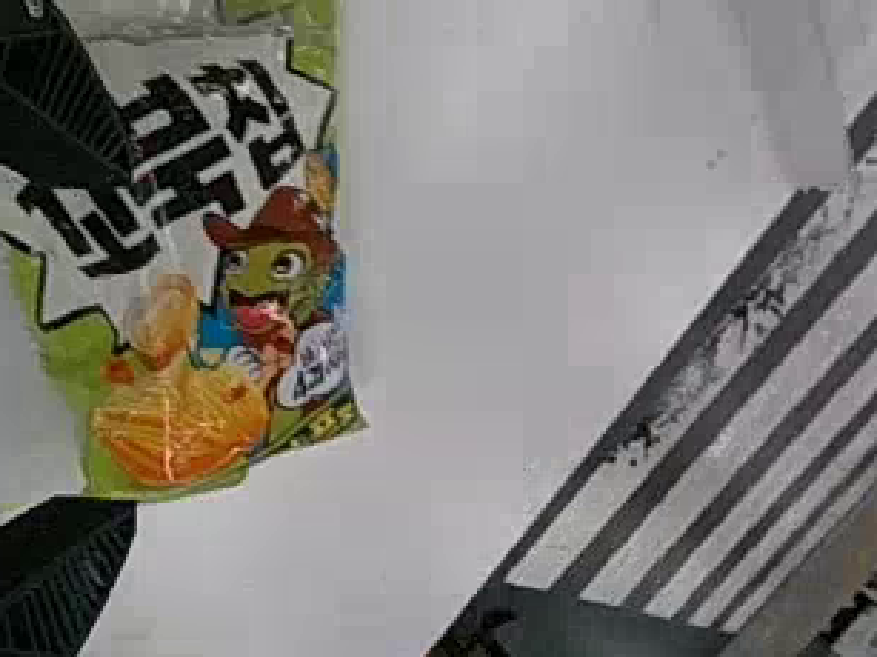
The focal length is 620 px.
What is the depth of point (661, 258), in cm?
50.5
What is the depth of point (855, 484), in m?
4.69
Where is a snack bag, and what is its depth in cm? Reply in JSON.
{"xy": [224, 221], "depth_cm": 25.8}
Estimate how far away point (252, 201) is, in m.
0.26
